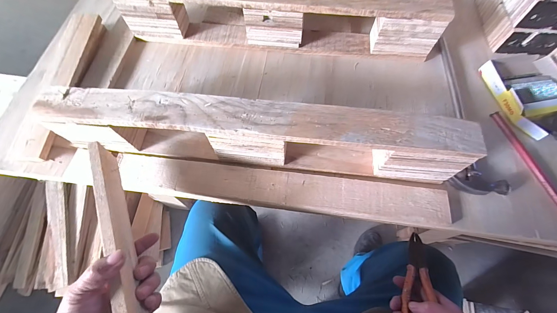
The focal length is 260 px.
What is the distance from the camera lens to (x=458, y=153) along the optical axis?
1.165ft

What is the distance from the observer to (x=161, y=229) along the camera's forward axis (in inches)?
39.64

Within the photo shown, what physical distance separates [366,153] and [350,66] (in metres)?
0.22

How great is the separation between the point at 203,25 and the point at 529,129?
709mm

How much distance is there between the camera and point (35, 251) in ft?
2.91

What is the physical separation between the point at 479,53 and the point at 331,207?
1.663 feet

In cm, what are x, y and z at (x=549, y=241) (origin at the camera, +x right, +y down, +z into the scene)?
(43.5, 13.6, 41.8)

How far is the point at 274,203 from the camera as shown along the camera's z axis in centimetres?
43.5

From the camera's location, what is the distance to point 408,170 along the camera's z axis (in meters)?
0.42

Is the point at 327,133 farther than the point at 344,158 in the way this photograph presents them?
No

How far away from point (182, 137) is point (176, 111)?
114 millimetres

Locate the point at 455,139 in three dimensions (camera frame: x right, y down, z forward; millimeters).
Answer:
(244, -23, 359)

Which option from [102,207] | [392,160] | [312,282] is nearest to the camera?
[102,207]

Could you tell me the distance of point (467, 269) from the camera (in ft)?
3.16

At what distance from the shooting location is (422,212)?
42.4cm

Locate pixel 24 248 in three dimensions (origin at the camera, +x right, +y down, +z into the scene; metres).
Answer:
(-0.888, 0.323, 0.909)

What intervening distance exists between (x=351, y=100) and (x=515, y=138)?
30.7cm

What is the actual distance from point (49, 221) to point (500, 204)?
49.88 inches

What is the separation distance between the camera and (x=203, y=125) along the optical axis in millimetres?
376

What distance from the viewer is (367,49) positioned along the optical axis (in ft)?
1.91

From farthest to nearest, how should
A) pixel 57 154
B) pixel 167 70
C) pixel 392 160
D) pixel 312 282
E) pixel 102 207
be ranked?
pixel 312 282
pixel 167 70
pixel 57 154
pixel 392 160
pixel 102 207

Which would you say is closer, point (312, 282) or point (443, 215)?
point (443, 215)

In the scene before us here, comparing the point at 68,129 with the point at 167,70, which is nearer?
the point at 68,129
